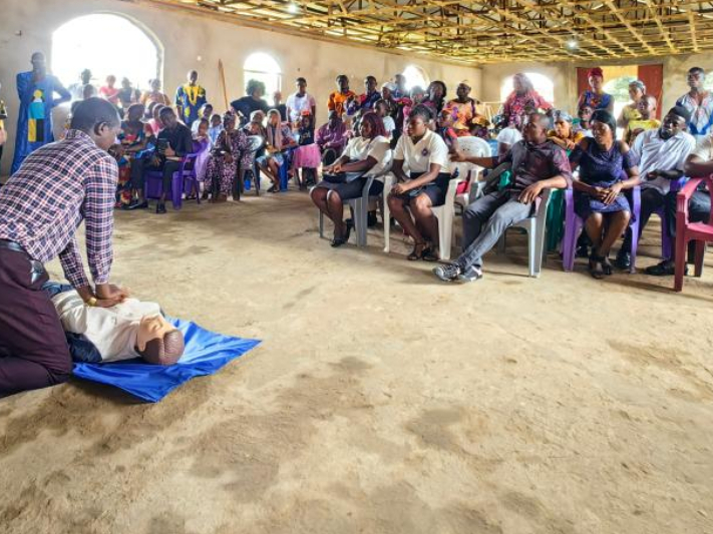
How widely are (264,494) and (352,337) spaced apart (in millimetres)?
1307

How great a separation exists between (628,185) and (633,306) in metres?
1.09

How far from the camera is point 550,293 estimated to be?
3.75m

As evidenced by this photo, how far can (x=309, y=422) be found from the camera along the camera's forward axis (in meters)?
2.08

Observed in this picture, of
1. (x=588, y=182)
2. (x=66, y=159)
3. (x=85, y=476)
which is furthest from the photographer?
(x=588, y=182)

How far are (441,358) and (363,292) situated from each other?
111 centimetres

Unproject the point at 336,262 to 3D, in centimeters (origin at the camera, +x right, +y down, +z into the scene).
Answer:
(-17, -4, 446)

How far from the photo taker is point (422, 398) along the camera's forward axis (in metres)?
2.29

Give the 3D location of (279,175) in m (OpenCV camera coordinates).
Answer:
(-1.28, -1.51, 8.99)

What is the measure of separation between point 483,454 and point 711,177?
3.01 metres

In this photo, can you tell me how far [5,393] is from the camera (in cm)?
211

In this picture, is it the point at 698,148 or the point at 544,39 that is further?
the point at 544,39

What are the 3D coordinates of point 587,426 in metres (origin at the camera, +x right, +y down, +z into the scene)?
(0.84, 0.58, 2.12)

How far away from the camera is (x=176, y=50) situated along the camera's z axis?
36.6ft

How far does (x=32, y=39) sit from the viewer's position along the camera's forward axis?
8.77 meters

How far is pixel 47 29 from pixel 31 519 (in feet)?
32.2

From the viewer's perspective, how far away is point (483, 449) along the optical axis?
195 centimetres

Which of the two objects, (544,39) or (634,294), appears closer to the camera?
(634,294)

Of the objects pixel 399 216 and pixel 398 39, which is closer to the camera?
pixel 399 216

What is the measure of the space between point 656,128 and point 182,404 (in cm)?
484

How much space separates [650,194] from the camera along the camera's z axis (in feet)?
14.9

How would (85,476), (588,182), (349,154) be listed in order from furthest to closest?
1. (349,154)
2. (588,182)
3. (85,476)

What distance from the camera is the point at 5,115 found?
8260 millimetres
